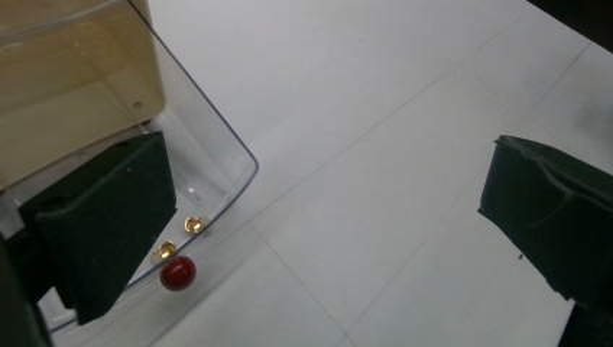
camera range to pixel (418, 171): 25.8 centimeters
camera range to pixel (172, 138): 22.4 centimeters
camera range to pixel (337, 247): 21.1 centimeters
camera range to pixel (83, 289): 5.8 centimeters
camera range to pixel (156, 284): 17.7 centimeters
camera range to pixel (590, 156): 31.8 centimeters
